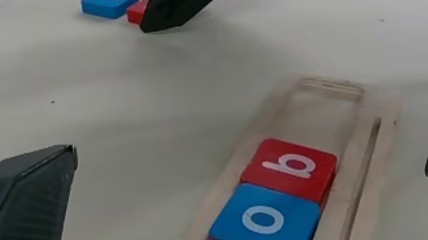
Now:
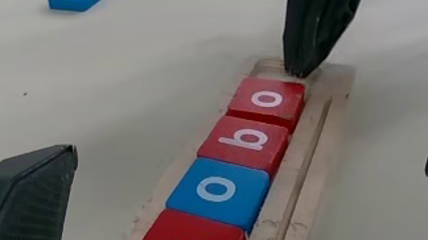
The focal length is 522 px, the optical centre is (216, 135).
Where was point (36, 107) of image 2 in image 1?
[65, 118]
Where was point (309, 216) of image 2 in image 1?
out of view
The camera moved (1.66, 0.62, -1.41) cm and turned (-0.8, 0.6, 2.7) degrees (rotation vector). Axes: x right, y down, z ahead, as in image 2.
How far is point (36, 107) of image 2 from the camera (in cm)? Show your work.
In image 1: (65, 118)
Lens distortion: small
Corrected for the turn = (65, 118) rotated by (0.8, -0.6, -2.7) degrees = (58, 118)
Parallax in x = 58 - 36 = 22 px
Pixels from centre = 58 - 216 = -158 px
Depth = (focal length * move right - pixels from centre * move ahead) / parallax = (522 * 1.66 - (-158) * (-1.41)) / 22 = (866.52 - 222.78) / 22 = 643.74 / 22 = 29.3 cm
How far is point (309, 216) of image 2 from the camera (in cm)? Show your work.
In image 1: out of view, so can't triangulate
Depth ≈ 19.5 cm
